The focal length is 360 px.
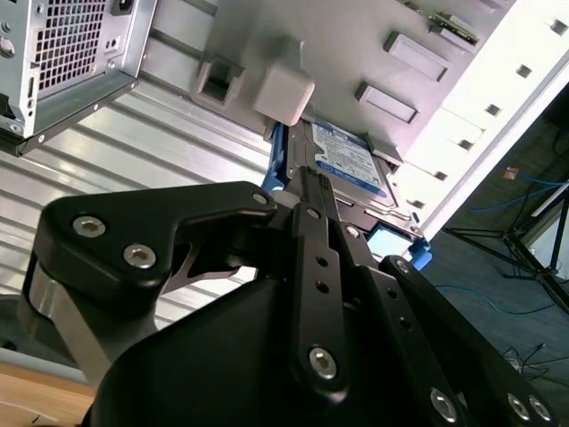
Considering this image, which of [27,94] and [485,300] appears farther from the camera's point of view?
[485,300]

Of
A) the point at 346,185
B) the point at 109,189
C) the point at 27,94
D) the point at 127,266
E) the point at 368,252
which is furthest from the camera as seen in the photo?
the point at 109,189

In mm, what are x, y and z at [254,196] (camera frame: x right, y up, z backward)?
(-10, 6, -119)

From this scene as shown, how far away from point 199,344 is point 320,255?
0.043 metres

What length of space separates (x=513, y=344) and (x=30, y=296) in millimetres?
2090

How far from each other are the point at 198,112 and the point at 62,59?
139 millimetres

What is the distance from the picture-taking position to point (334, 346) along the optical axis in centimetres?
6.9

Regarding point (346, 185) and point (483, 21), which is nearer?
point (346, 185)

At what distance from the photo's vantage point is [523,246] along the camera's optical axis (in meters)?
1.186

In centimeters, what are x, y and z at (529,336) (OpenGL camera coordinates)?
(116.4, -58.8, -167.8)

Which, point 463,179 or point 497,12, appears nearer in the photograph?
point 497,12

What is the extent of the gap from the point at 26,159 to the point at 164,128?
16.3 centimetres

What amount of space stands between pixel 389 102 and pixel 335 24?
8.3cm

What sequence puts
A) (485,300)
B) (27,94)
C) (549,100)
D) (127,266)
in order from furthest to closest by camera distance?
(485,300) → (549,100) → (27,94) → (127,266)

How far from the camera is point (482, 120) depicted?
1.131 feet

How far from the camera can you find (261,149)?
1.203ft

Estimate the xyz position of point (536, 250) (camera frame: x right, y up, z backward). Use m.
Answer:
(0.897, -0.133, -1.255)

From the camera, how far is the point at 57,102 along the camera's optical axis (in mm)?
226

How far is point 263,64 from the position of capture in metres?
0.317

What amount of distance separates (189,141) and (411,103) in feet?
0.724

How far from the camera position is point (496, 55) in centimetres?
31.2

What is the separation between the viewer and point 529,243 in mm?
1252

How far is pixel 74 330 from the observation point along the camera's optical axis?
2.84 inches
